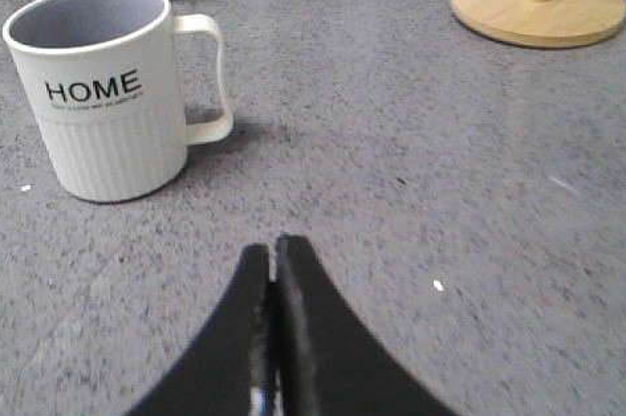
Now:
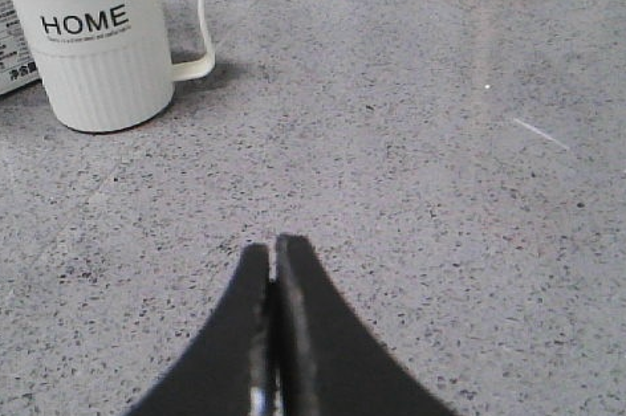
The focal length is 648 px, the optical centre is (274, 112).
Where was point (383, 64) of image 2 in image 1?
[415, 128]
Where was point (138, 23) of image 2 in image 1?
[151, 88]
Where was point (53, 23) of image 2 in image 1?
[58, 89]
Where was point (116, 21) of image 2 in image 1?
[127, 88]
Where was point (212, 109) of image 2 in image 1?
[229, 176]
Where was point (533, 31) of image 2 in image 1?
[579, 94]
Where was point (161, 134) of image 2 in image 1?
[172, 206]
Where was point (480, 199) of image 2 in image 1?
[530, 303]
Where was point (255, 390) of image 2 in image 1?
on the gripper
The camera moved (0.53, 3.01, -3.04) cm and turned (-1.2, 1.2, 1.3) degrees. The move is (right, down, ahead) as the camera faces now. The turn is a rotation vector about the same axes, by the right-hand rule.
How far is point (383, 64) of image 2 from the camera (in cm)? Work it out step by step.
Match in image 1: (415, 128)
Lens distortion: small
Corrected for the turn = (415, 128) rotated by (1.2, -1.2, -1.3) degrees = (401, 111)
Disparity in y = 111 - 64 = 47 px
Pixels from centre = 111 - 112 = -1 px
Depth = (focal length * move down - pixels from centre * move ahead) / disparity = (648 * 3.01 - (-1) * (-3.04)) / 47 = (1950.48 - 3.04) / 47 = 1947.44 / 47 = 41.4 cm
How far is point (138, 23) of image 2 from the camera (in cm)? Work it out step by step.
Match in image 1: (151, 88)
Lens distortion: small
Corrected for the turn = (151, 88) rotated by (1.2, -1.2, -1.3) degrees = (136, 77)
Disparity in y = 77 - 23 = 54 px
Pixels from centre = 77 - 112 = -35 px
Depth = (focal length * move down - pixels from centre * move ahead) / disparity = (648 * 3.01 - (-35) * (-3.04)) / 54 = (1950.48 - 106.4) / 54 = 1844.08 / 54 = 34.1 cm
